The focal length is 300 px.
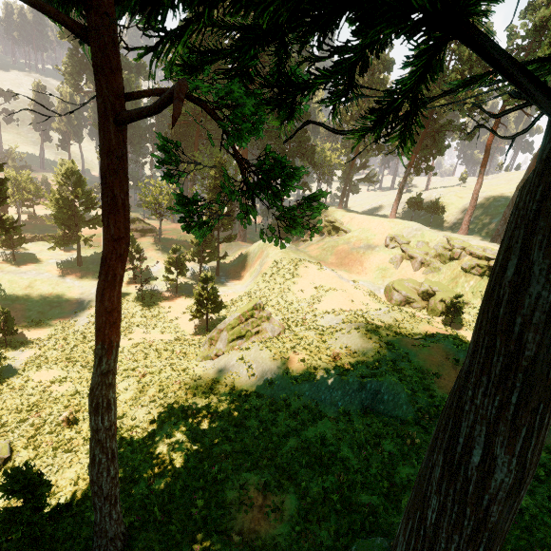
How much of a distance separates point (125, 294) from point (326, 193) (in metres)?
35.0

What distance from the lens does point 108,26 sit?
520cm

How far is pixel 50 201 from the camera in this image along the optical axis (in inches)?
1466

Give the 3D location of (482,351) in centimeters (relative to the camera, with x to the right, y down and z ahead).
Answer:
(361, 132, 530)

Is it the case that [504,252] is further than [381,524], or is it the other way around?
[381,524]

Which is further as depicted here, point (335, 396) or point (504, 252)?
point (335, 396)

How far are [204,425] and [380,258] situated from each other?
32.5 m

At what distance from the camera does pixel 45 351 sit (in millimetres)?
23801

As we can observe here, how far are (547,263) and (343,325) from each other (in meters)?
18.2

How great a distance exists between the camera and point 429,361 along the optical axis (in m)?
16.6

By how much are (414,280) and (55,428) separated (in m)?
36.2

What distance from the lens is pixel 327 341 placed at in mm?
20482

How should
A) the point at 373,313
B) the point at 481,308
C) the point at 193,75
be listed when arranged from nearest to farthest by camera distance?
the point at 481,308 < the point at 193,75 < the point at 373,313

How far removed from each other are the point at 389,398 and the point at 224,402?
8.68m

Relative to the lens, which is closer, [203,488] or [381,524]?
[381,524]

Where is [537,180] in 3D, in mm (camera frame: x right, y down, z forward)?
(3908, -1406, 4564)

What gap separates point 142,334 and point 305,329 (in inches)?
622

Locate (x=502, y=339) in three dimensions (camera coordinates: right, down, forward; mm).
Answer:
(3710, 1053, 4968)

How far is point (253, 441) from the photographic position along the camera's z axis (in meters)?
13.8

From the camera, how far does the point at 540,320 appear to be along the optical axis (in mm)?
4575

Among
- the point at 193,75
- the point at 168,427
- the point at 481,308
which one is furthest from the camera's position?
the point at 168,427

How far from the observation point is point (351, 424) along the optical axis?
556 inches

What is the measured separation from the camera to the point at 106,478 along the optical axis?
8.56 meters
